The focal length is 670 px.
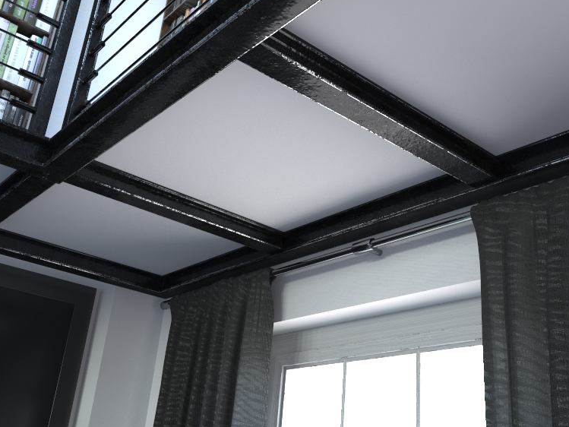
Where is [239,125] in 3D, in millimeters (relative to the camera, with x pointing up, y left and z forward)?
(228, 116, 1747)

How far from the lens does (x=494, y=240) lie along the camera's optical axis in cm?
169

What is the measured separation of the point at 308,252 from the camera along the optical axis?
2.38 meters

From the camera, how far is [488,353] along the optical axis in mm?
1605

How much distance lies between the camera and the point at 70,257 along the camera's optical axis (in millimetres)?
2837

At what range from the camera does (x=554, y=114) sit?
1566 millimetres

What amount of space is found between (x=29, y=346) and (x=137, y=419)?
0.55 metres

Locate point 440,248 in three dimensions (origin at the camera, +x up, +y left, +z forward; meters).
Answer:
(-0.10, -0.45, 1.93)

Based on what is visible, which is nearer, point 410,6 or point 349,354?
point 410,6

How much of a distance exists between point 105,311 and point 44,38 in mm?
1187

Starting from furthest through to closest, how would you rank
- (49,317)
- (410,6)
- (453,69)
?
1. (49,317)
2. (453,69)
3. (410,6)

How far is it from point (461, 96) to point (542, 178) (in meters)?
0.36

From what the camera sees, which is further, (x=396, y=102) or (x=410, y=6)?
(x=396, y=102)

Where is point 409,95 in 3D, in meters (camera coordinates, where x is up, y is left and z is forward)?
(0.27, -0.29, 1.55)

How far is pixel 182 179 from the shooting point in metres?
2.09

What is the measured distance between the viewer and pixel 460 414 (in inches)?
74.1

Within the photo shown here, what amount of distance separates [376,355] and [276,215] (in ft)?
1.86

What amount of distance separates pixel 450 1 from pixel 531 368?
806 mm

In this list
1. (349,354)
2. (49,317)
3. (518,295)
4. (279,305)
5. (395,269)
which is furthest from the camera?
(49,317)

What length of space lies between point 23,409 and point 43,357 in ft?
0.71

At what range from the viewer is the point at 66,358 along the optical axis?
289 cm

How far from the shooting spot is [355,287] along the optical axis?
2.16 metres

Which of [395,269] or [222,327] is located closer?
[395,269]
